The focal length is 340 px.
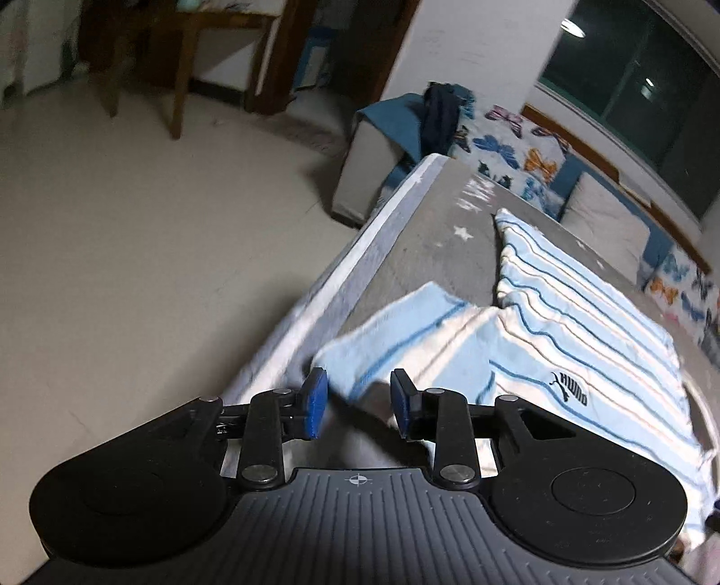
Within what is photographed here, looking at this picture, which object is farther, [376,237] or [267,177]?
[267,177]

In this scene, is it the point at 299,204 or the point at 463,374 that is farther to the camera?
the point at 299,204

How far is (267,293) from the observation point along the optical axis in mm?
1081

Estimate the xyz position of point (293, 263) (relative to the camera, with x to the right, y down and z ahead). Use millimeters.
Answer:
(-235, -125, 1216)

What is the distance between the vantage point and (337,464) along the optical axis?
0.523 feet

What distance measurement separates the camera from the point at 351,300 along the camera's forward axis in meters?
0.24

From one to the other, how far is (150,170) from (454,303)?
161.9cm

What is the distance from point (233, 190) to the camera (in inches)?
54.75

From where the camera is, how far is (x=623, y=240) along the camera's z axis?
1426 mm

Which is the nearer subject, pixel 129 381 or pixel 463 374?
pixel 463 374

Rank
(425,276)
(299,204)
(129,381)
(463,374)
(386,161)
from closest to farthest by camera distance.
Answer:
(463,374) < (425,276) < (129,381) < (386,161) < (299,204)

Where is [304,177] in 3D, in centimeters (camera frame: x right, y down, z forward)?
(-27.7, -62.1, 165.5)

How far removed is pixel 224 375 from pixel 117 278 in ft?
1.68

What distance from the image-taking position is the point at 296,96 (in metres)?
2.56

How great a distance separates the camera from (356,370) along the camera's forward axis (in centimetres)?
18.9

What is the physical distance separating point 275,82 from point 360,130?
1.28 meters

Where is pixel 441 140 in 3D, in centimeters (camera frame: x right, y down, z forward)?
(32.1, -60.6, 118.1)

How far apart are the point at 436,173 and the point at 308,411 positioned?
44.7 cm

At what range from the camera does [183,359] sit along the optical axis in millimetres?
827

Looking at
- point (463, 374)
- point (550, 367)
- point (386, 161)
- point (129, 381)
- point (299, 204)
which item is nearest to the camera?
point (463, 374)

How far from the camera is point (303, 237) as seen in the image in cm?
132.8

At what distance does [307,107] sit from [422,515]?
2.93 m

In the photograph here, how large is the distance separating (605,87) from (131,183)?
3089mm
